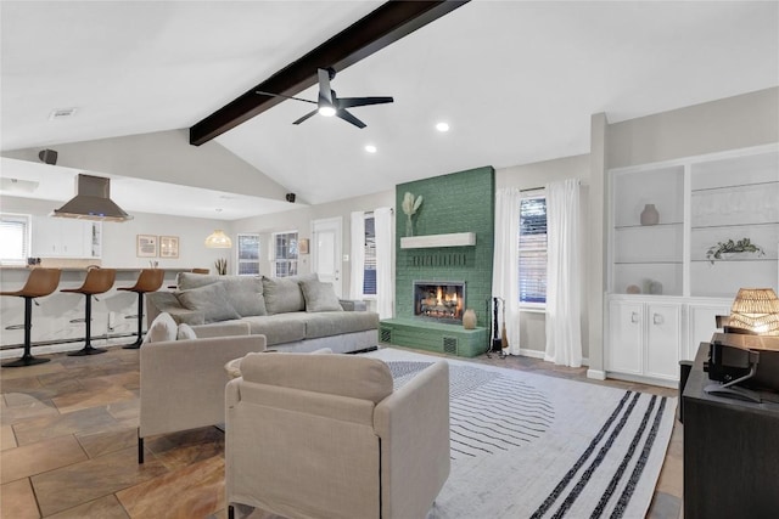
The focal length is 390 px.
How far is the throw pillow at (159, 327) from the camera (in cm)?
231.6
